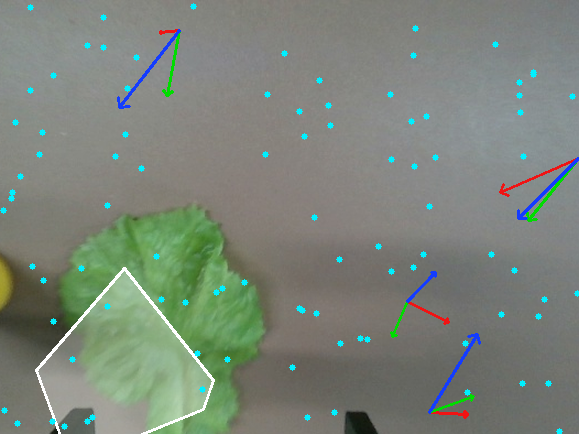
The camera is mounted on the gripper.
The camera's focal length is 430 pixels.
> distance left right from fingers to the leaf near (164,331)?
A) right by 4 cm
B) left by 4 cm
B
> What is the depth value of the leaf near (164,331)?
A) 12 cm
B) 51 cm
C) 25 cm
C
